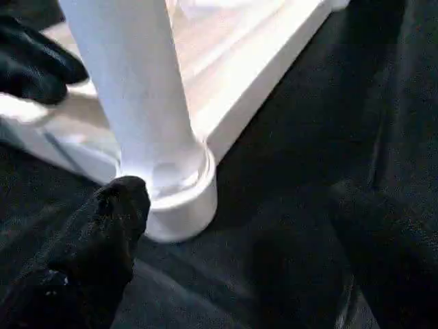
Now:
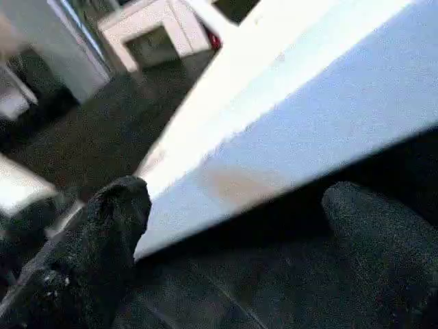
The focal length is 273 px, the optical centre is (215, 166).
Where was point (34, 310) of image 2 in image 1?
on the gripper
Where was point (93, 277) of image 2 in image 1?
on the gripper
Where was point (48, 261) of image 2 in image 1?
on the gripper
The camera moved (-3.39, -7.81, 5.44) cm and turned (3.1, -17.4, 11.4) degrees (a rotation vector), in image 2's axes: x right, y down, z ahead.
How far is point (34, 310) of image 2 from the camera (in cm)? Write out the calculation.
In image 1: it moves with the camera, so can't triangulate
Depth by eye ≈ 5.3 cm
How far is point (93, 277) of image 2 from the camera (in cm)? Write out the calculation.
In image 1: it moves with the camera, so can't triangulate
Depth by eye ≈ 6.4 cm
